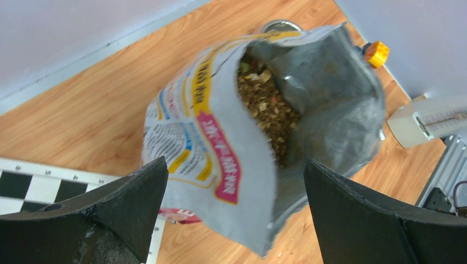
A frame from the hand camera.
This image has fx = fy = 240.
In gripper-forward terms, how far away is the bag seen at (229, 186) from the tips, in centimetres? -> 1.8
